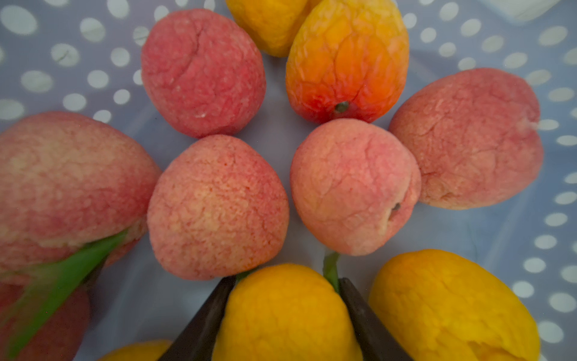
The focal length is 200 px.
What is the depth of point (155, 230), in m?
0.07
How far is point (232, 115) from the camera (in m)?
0.10
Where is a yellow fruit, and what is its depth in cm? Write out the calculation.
Location: (280, 316)
Edges: (225, 312), (347, 312)
Size in the image = 347 - 225 = 122 px
Actual size ≈ 4.3 cm
Distance from the camera = focal length · actual size / size in the image = 200 · 4.3 / 122 = 7.0 cm
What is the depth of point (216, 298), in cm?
7.4
